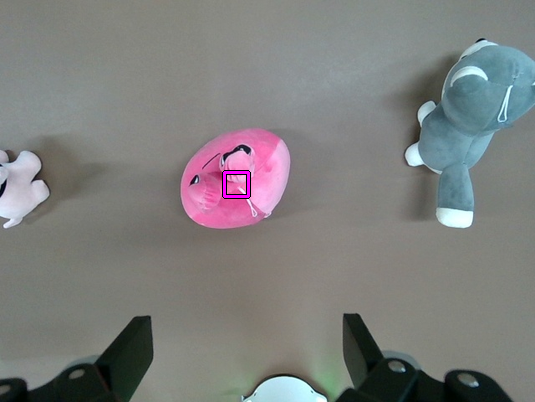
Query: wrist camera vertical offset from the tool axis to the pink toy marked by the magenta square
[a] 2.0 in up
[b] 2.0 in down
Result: a
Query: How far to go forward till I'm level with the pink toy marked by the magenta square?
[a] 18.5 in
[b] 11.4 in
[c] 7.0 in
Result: b
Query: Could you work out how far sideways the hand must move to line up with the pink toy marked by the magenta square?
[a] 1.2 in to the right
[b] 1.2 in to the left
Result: b
